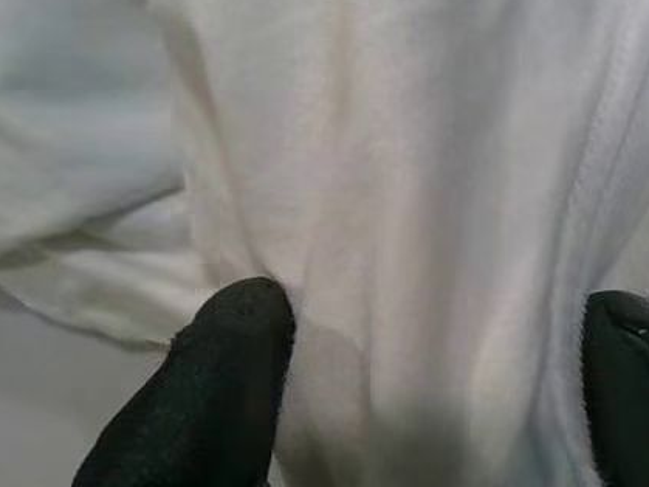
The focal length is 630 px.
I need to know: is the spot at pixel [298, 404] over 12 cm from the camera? No.
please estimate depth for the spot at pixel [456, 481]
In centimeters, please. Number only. 7.4
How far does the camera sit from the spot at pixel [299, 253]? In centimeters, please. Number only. 9.2
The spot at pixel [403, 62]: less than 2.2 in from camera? No.
